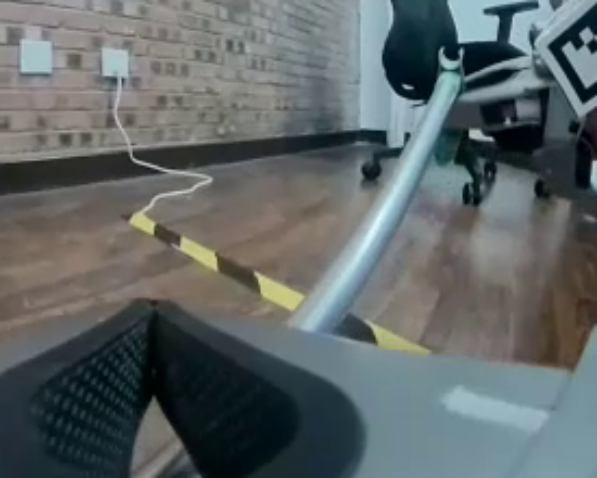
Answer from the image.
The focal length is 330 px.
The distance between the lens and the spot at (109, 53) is 74 centimetres.
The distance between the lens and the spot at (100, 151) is 83 centimetres.
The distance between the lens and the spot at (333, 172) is 133 centimetres.
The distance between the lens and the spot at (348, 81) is 219 centimetres.
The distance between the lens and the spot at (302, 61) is 166 centimetres.
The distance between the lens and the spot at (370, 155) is 191 centimetres.
